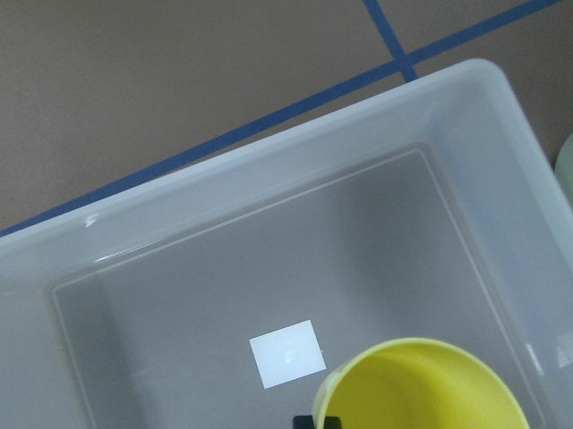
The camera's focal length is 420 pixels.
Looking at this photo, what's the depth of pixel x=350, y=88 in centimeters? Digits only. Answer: 31.4
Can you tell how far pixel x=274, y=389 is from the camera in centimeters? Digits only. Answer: 28.5
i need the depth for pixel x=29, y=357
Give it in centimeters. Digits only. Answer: 28.8
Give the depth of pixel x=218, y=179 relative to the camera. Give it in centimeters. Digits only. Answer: 22.7
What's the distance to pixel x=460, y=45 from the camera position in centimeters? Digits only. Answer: 31.5
